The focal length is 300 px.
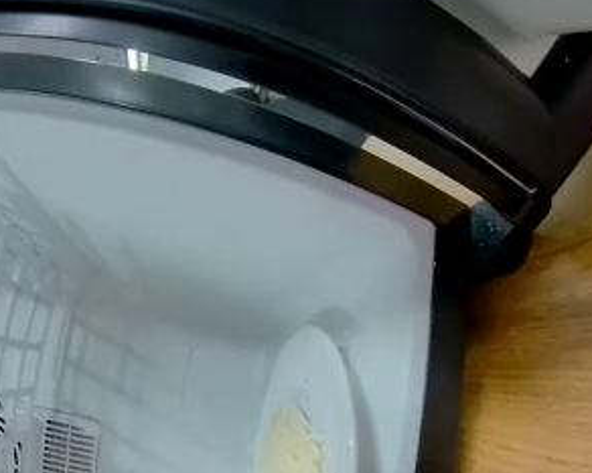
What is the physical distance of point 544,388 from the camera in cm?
8.7

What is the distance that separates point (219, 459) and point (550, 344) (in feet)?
0.900

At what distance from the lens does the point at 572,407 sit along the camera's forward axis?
0.072 m

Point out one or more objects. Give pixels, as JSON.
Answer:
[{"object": "small plate", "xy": [313, 411]}]

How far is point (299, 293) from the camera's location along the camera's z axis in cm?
18.6

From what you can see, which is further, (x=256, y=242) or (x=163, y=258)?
(x=163, y=258)

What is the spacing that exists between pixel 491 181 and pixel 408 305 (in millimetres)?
55

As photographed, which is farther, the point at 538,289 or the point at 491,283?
the point at 491,283

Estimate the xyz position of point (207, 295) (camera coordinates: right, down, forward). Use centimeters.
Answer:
(-6.5, 4.1, 22.2)

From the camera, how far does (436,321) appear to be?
109 mm

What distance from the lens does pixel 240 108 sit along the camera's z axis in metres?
0.115

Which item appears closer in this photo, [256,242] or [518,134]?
[518,134]

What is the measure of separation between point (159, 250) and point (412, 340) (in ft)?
0.463

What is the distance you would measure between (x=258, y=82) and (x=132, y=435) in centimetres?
28.3

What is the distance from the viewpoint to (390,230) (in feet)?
0.405

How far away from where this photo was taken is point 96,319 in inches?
9.99

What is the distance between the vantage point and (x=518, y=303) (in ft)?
0.387

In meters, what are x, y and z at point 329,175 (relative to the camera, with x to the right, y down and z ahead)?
(0.012, -0.023, 0.118)
